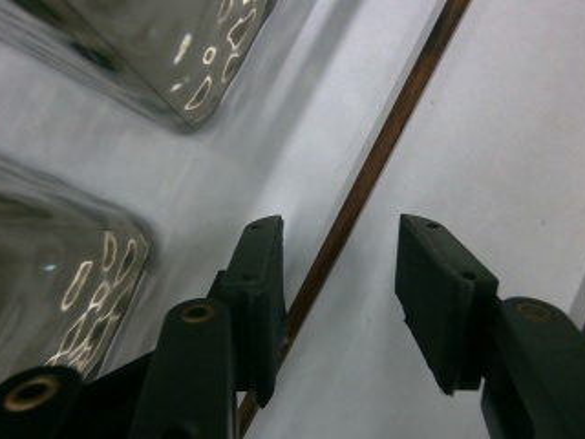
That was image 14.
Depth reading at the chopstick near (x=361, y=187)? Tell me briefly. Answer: I'd estimate 12.3 centimetres.
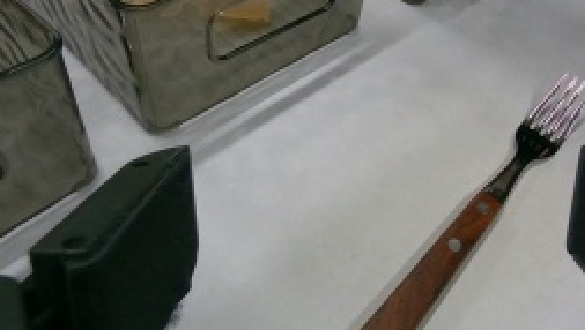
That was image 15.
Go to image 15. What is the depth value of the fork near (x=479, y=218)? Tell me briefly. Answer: Somewhere near 22.5 centimetres.
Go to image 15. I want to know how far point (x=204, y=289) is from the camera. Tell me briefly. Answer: The camera is 20.9 centimetres from point (x=204, y=289).
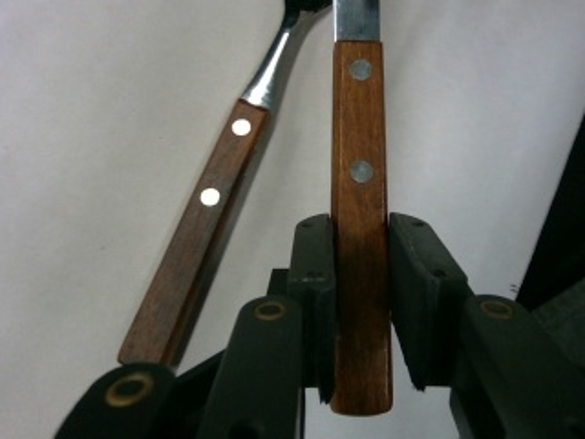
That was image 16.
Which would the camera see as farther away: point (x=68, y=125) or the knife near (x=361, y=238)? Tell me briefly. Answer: That's point (x=68, y=125).
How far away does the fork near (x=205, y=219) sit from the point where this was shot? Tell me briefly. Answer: That's 13.7 centimetres.
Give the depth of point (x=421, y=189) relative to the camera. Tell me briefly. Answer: Around 14.7 centimetres.
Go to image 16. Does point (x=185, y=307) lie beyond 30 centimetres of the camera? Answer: no
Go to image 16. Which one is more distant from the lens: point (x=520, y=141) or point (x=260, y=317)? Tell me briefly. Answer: Point (x=520, y=141) is more distant.
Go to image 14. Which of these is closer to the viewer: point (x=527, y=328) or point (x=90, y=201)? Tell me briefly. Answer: That would be point (x=527, y=328).
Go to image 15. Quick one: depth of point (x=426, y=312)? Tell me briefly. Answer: Depth: 19.8 centimetres.
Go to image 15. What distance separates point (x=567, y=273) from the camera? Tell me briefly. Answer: Depth: 22.1 centimetres.
